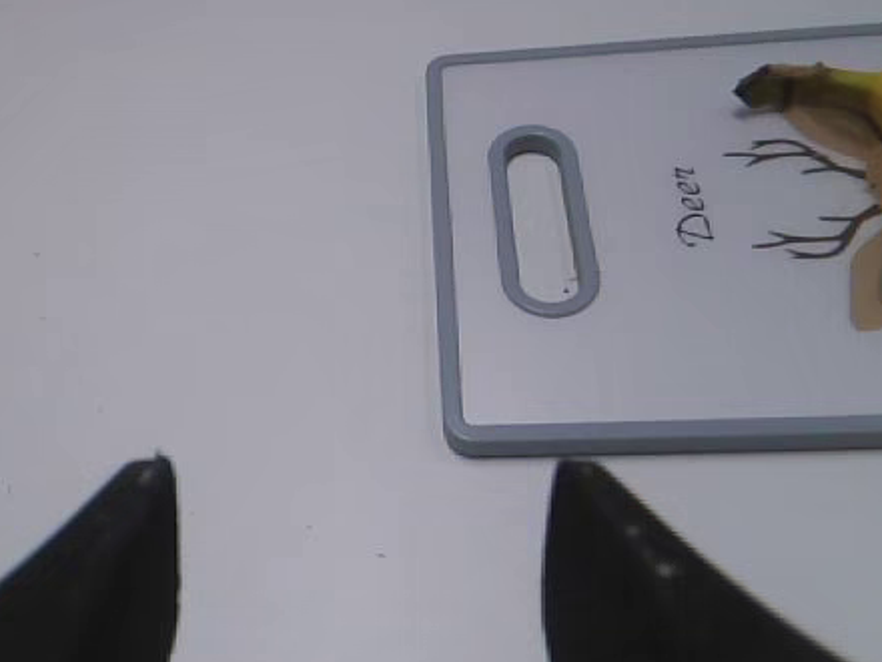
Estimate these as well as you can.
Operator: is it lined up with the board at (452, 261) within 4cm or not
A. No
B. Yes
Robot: A. No
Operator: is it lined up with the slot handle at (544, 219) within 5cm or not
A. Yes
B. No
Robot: B. No
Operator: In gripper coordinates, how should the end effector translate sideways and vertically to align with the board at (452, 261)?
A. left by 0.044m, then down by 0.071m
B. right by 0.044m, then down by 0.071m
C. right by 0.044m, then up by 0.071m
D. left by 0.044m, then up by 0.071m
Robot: B. right by 0.044m, then down by 0.071m
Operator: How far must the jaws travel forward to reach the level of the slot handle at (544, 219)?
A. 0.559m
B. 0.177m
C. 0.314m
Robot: C. 0.314m
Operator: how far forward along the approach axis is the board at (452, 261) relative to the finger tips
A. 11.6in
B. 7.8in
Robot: A. 11.6in
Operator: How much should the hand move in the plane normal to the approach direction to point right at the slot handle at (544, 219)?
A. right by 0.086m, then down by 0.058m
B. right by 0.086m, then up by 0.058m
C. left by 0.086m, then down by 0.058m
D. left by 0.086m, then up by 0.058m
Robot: A. right by 0.086m, then down by 0.058m
